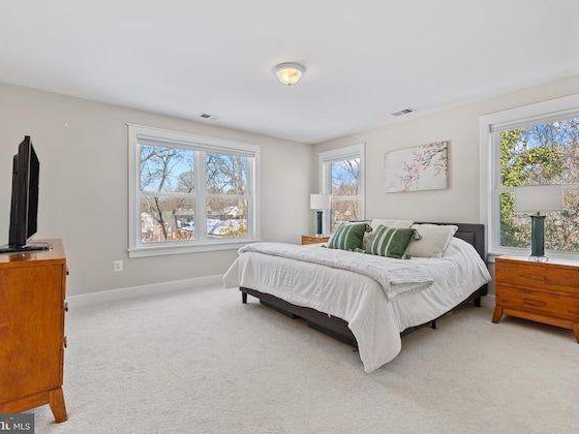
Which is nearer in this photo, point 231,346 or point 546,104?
point 231,346

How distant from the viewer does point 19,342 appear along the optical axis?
1506mm

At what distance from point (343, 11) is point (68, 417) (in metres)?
2.81

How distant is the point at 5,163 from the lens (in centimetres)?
312

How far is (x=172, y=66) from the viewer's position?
9.05ft

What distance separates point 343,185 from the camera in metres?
5.32

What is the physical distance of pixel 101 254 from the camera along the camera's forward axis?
12.0ft

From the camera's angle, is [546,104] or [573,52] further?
[546,104]

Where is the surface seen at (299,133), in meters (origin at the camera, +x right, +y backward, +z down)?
(0.16, -5.01, -1.32)

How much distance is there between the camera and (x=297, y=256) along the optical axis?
2.88m

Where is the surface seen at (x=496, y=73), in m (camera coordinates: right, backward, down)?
(1.90, -2.85, -1.31)

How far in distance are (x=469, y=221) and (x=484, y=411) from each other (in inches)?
96.1

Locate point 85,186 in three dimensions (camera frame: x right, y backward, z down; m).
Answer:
(-2.28, -3.56, -0.34)

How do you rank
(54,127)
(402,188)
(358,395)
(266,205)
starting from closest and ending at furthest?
(358,395), (54,127), (402,188), (266,205)

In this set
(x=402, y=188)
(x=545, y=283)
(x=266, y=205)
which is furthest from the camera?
(x=266, y=205)

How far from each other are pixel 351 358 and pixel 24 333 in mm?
1920

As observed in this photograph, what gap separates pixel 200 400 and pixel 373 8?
2583 mm

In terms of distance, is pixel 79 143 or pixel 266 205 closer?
pixel 79 143

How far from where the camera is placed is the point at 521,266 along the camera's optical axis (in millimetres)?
2787

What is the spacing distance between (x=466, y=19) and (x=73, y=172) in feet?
12.8

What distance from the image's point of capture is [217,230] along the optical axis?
4695 millimetres

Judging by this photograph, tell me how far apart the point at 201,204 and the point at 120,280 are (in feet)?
4.57

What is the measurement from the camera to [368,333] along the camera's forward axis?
6.70 feet
